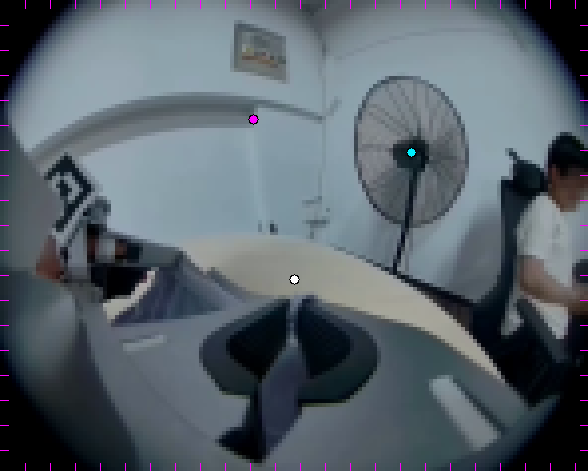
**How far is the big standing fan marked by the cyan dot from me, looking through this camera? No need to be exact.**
51 cm.

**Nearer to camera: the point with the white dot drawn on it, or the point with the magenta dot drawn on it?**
The point with the white dot drawn on it.

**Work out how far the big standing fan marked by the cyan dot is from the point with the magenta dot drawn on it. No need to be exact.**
102 cm.

